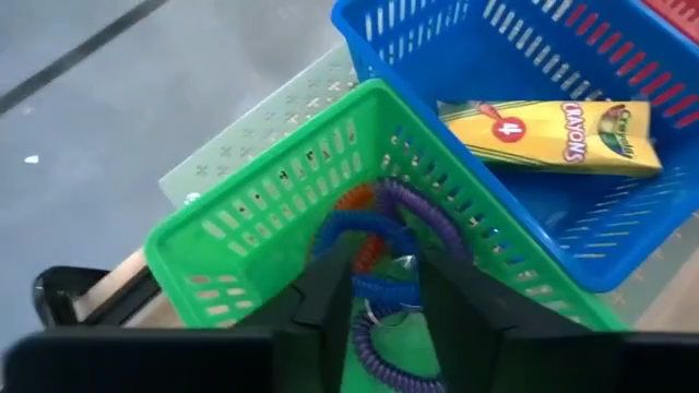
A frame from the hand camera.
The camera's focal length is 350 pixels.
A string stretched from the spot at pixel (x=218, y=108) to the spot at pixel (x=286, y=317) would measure 1.414 meters.
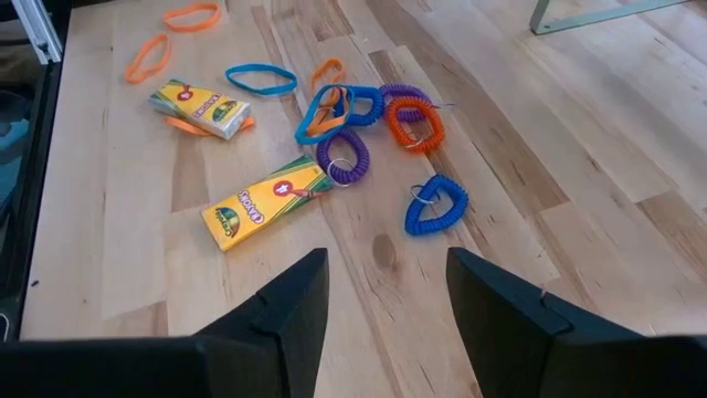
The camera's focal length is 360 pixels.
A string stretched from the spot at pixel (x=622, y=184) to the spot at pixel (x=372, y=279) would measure 0.218 meters.
